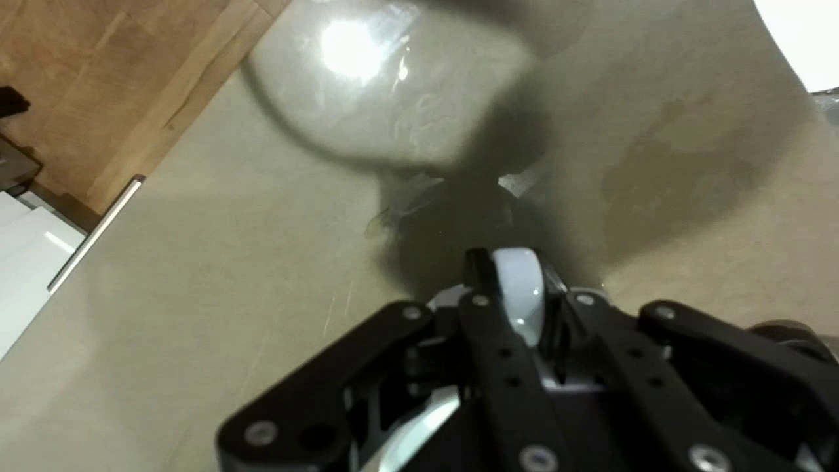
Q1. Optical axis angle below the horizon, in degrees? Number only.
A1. 65

